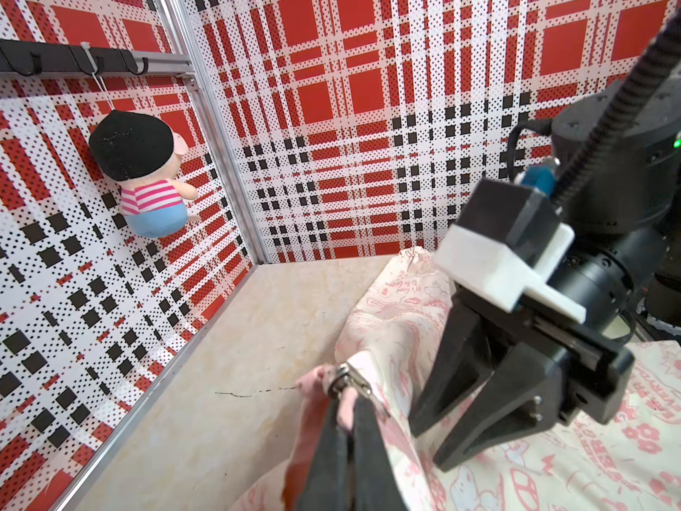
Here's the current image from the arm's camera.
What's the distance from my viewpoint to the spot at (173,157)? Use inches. 17.8 in
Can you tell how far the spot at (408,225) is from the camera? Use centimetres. 73.9 cm
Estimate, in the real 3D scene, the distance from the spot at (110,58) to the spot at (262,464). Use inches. 22.6 in
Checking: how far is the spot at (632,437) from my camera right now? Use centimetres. 29.1 cm
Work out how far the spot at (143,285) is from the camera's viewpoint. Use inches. 20.8 in
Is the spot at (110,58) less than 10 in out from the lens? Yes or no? No
